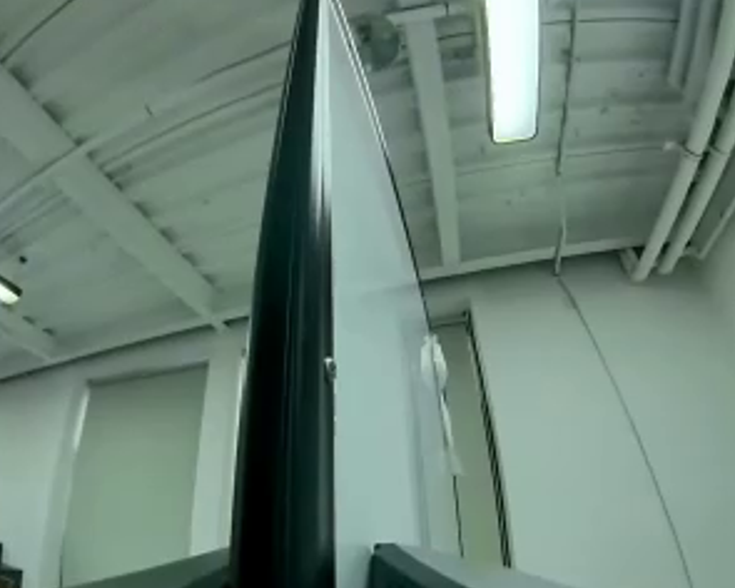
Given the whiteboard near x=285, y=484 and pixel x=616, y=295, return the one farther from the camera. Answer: Pixel x=616, y=295.
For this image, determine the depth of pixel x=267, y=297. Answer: Approx. 0.098 meters.
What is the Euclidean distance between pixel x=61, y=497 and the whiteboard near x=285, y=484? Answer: Approx. 3.366 meters.
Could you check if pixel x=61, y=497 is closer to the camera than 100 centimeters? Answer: No.
